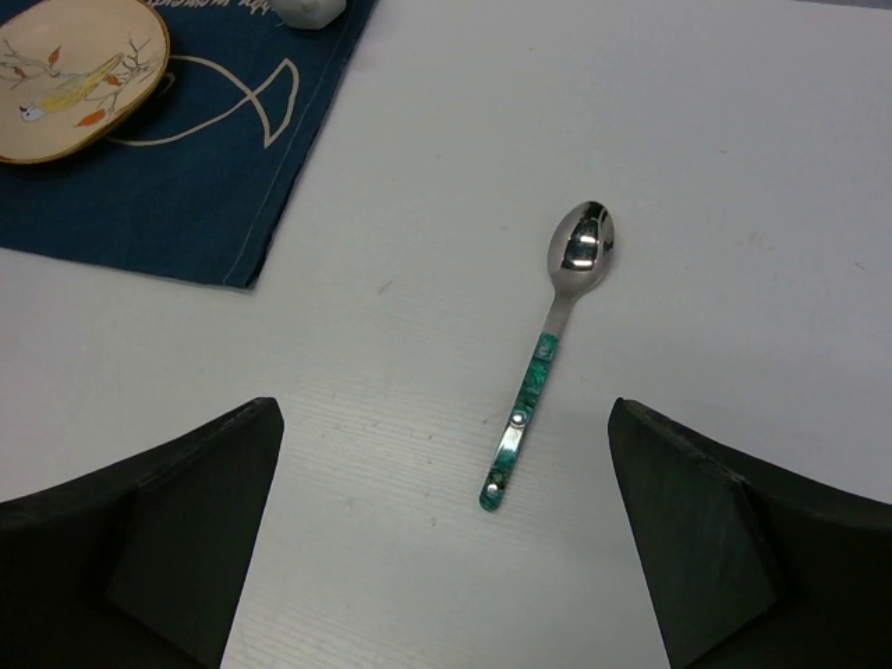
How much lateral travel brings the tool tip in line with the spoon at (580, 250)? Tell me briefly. Estimate: 9.0 cm right.
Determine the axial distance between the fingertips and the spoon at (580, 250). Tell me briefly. Approx. 19.6 cm.
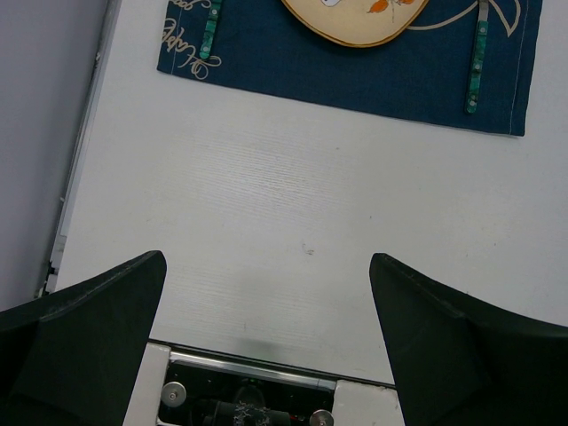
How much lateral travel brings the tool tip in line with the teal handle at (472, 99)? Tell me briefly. Estimate: 24.1 cm right.
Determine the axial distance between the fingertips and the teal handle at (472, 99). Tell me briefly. Approx. 30.2 cm.
